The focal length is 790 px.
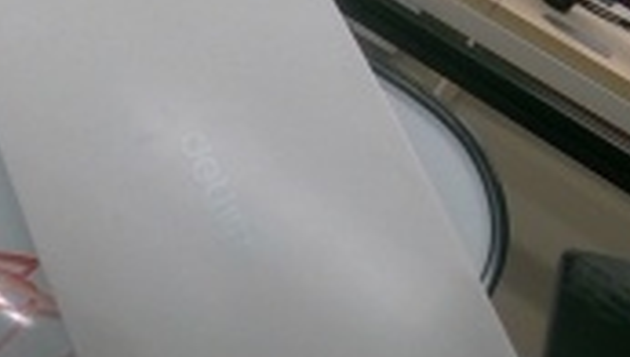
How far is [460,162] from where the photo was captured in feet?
0.52

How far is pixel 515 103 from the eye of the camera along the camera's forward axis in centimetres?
102.9

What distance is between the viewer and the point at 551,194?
1.45 m

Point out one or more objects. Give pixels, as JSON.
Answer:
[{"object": "eraser", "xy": [253, 173]}]

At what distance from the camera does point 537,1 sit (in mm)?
1534

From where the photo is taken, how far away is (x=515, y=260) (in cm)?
150.1

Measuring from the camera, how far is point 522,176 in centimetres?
145.5

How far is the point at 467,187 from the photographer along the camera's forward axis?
0.16 metres

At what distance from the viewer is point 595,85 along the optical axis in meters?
1.37
